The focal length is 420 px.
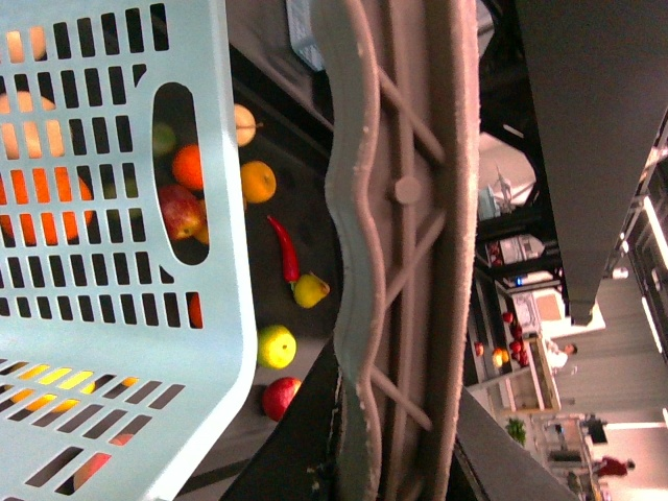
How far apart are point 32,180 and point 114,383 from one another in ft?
0.437

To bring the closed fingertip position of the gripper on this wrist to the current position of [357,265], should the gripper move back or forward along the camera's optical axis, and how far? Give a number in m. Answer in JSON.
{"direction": "back", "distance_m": 0.037}

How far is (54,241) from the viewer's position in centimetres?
26.6

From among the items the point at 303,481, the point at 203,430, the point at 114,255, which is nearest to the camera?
the point at 303,481

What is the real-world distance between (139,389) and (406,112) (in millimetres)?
233

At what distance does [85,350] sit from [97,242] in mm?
67

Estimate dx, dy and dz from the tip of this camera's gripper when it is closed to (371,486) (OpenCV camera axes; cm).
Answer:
(-0.3, 1.3, -4.0)

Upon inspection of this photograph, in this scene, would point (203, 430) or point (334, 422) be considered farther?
point (203, 430)

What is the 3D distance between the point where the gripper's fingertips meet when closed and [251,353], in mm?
155

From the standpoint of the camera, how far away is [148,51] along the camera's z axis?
0.207m

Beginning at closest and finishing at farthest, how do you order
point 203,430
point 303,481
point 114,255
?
point 303,481
point 203,430
point 114,255

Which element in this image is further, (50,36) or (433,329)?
(50,36)

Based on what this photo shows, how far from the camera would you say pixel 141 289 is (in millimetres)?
256

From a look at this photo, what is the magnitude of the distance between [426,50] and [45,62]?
0.265m

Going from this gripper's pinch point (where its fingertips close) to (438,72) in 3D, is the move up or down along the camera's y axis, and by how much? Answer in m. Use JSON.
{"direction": "up", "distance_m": 0.049}

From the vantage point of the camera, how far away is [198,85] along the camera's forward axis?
21.3cm

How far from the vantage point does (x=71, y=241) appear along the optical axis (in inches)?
10.59

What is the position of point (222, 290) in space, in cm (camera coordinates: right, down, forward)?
(-6.5, 2.1, 24.5)

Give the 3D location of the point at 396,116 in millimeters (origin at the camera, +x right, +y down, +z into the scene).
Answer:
(9, -21, 62)

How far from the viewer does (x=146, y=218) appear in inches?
9.73

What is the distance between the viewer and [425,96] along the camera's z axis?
0.064 metres

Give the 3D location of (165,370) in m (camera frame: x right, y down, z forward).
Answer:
(-0.097, 0.067, 0.239)

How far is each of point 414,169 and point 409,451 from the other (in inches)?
1.73

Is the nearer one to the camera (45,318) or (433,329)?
(433,329)

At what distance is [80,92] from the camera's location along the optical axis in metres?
0.243

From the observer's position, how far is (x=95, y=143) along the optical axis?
0.240 metres
